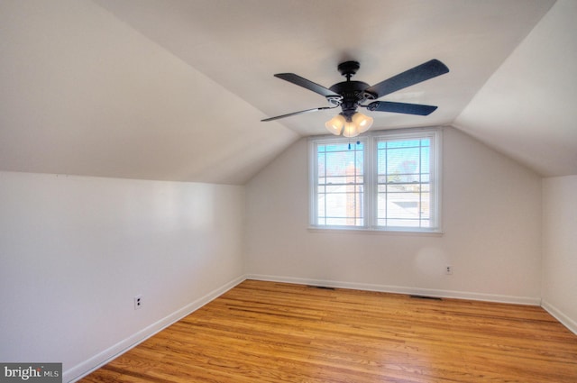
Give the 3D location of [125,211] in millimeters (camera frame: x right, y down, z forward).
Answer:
(-1473, 179, 2549)

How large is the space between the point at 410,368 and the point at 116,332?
2474 mm

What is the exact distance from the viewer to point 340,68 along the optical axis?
1.94m

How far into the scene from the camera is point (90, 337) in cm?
223

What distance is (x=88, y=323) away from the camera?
7.29 ft

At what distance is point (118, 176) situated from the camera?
8.08ft

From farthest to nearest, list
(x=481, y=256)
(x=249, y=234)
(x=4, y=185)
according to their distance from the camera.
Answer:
1. (x=249, y=234)
2. (x=481, y=256)
3. (x=4, y=185)

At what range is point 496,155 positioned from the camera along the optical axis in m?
3.50

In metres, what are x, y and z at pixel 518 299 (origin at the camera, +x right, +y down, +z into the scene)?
(2.82, 1.32, 3.45)

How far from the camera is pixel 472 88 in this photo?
2377 millimetres

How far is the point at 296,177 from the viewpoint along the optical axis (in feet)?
14.3

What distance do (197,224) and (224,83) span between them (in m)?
1.93

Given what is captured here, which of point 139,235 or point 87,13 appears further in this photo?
point 139,235

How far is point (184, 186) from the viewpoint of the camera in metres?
3.32

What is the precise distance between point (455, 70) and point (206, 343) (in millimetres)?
3092

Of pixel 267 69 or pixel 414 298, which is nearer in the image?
pixel 267 69

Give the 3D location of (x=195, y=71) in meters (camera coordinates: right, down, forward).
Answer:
(-0.67, -0.86, 2.03)

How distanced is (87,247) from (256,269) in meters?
2.71

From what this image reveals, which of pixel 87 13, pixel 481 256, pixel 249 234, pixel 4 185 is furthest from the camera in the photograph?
pixel 249 234

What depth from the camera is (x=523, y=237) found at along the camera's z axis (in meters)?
3.43

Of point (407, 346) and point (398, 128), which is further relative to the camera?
point (398, 128)

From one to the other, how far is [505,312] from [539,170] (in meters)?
1.66

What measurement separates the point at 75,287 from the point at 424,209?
12.8ft
